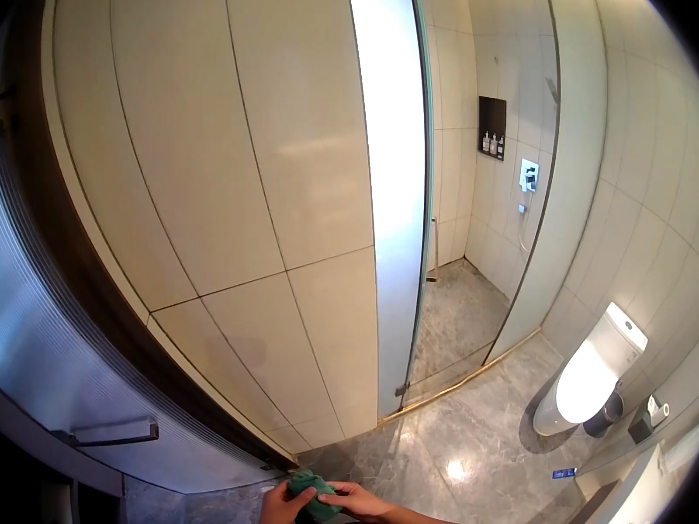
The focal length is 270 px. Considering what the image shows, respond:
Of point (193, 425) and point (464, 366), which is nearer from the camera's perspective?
point (193, 425)

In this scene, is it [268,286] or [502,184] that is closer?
[268,286]

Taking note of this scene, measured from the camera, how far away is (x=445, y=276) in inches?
90.40

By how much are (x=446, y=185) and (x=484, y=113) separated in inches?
26.85

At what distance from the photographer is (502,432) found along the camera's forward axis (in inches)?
45.71

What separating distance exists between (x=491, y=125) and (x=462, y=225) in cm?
94.6

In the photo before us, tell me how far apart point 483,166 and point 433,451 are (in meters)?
2.04

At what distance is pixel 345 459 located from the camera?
1.22m

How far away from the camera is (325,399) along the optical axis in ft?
3.05

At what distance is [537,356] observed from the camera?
1524 millimetres

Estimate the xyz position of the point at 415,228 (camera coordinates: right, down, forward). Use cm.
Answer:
(17.3, -8.6, 68.4)

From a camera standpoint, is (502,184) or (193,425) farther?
(502,184)

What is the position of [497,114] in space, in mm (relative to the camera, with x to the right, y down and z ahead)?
(1090, -1065, 1517)

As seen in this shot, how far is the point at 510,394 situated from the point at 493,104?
2.01 meters

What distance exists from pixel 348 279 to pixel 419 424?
4.039 feet

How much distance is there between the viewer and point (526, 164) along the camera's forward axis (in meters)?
1.46

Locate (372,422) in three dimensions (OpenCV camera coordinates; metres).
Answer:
(0.135, 0.868, 1.272)

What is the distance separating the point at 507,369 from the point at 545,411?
464mm

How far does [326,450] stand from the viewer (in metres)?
1.26

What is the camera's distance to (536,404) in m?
1.24

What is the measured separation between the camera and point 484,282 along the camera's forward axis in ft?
7.18
